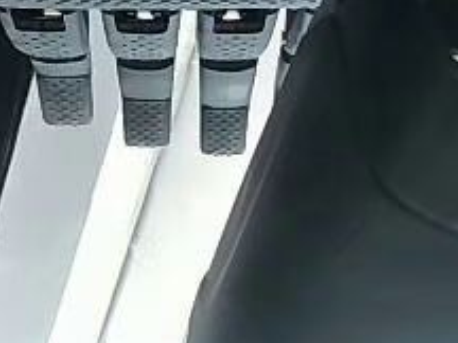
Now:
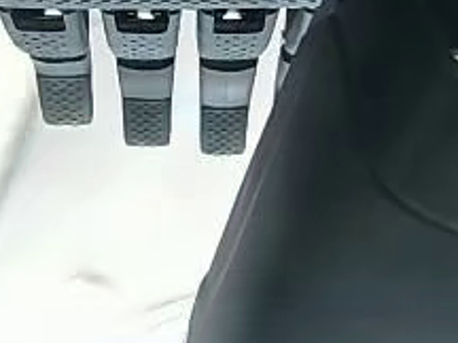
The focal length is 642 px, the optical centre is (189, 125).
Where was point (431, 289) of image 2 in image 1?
on the gripper
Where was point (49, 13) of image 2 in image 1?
on the gripper
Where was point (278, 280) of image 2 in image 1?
on the gripper
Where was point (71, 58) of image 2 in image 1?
on the gripper
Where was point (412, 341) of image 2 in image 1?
on the gripper
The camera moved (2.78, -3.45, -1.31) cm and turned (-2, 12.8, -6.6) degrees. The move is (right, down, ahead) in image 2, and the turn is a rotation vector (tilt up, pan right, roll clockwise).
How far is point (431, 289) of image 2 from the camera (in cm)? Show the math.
Same point in image 1: it moves with the camera, so can't triangulate
Depth ≈ 5.6 cm
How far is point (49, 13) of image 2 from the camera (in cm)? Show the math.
Same point in image 1: it moves with the camera, so can't triangulate
Depth ≈ 14.3 cm
